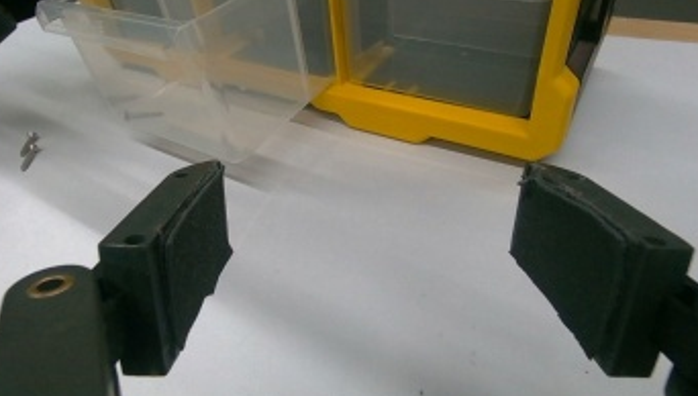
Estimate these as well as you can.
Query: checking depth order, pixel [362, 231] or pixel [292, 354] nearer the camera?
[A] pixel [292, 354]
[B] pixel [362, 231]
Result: A
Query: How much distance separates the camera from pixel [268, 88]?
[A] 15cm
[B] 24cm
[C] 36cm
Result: B
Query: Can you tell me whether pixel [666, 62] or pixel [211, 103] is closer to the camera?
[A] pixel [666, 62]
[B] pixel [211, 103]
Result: B
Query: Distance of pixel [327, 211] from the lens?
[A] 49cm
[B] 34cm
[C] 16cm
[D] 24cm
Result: D
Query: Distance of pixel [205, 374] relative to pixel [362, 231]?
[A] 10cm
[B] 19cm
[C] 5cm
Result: A
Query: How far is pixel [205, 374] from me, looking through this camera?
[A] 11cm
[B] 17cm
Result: B
